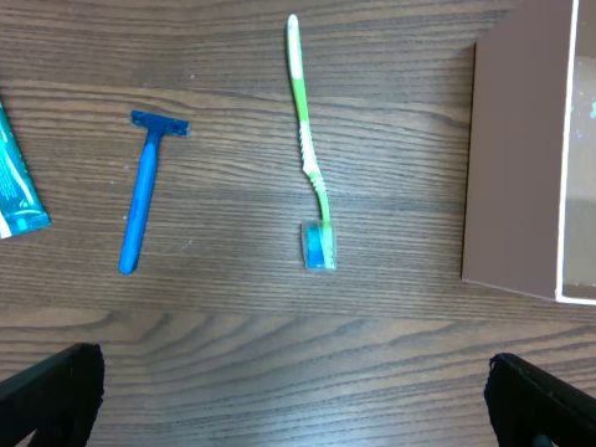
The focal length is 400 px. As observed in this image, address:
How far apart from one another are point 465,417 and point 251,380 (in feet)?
0.533

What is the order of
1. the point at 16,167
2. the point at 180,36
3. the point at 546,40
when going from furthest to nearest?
the point at 180,36 → the point at 16,167 → the point at 546,40

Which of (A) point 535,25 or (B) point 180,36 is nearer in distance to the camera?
(A) point 535,25

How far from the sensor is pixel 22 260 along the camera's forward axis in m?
0.277

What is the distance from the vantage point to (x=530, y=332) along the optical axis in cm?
30.8

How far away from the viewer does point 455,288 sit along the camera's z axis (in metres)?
0.304

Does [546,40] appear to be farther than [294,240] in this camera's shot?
No

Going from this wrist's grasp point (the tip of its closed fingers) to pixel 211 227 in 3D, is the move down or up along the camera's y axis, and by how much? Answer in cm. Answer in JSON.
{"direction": "up", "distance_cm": 3.1}

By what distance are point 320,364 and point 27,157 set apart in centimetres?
25.6

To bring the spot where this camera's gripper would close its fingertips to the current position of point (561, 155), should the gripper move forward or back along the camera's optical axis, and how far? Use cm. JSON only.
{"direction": "forward", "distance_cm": 11.1}

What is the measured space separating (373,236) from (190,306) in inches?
5.57

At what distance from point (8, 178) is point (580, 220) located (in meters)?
0.417

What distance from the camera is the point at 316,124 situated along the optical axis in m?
0.299

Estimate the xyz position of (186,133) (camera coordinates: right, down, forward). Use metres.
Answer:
(-0.079, -0.064, 0.286)

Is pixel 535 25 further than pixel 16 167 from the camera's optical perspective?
No

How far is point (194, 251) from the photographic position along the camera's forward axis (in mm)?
288

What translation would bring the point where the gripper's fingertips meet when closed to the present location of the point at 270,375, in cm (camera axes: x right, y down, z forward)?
(-1.8, 7.6, 19.4)

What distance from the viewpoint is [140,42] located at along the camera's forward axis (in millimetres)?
289

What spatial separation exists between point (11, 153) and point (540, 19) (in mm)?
341

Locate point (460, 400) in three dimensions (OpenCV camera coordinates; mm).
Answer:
(121, 133, 301)

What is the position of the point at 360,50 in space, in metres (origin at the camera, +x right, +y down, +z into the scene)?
(0.047, -0.130, 0.304)

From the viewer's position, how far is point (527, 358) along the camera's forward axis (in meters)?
0.307

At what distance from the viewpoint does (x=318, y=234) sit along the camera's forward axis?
285 millimetres

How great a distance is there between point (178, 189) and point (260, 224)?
64 millimetres

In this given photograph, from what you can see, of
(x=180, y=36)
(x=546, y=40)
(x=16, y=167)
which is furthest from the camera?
(x=180, y=36)

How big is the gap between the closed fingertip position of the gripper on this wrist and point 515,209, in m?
0.203

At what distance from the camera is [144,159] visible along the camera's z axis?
275mm
